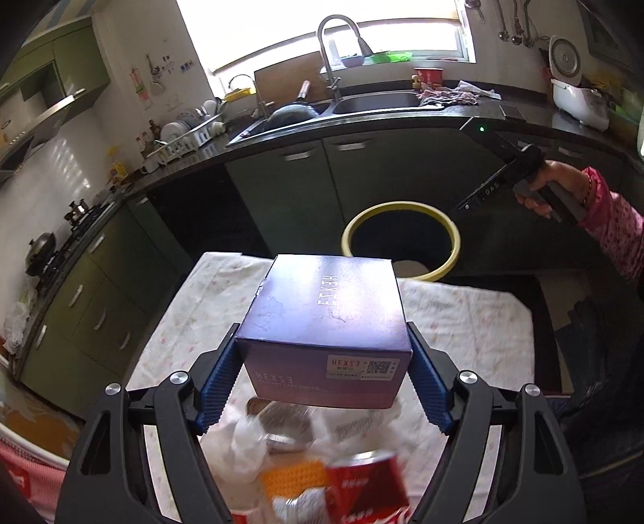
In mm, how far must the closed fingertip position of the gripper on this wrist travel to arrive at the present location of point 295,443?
184

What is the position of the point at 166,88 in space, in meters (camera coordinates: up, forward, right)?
(1.140, 1.058, -0.987)

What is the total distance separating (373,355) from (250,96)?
4.737 feet

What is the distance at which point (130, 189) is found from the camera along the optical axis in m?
1.16

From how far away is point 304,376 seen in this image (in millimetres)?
103

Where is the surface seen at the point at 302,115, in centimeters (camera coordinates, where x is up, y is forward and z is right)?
(59.4, 85.1, -6.6)

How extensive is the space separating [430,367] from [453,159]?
790 mm

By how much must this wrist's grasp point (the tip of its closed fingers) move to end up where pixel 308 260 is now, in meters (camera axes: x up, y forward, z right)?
(0.038, 0.019, -0.006)

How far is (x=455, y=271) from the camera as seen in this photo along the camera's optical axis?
1046 mm

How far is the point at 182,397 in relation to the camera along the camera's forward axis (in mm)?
63

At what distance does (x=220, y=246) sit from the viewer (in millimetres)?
1278

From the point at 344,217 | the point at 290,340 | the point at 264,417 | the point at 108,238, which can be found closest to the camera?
the point at 290,340

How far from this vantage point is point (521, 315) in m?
0.25

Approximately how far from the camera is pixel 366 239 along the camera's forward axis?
554 millimetres

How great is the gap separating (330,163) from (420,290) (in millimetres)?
604

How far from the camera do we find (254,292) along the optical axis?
0.40m

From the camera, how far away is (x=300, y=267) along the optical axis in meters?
0.14

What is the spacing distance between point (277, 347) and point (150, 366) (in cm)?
37.7

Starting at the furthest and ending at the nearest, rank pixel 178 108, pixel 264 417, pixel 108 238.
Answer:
pixel 178 108 → pixel 108 238 → pixel 264 417

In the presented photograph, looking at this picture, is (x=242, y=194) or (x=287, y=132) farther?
(x=242, y=194)

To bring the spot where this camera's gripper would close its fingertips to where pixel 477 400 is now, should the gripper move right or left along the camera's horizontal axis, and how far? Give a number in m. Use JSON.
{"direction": "right", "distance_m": 0.049}

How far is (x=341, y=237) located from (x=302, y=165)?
1.170 ft

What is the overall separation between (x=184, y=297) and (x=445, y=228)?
0.54m

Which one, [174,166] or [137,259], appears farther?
[137,259]

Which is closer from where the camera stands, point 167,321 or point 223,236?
point 167,321

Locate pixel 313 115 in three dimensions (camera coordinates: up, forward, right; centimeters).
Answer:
(60.6, 86.7, -2.3)

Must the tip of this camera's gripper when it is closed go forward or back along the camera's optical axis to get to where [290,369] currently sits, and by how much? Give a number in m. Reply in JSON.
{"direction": "back", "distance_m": 0.029}
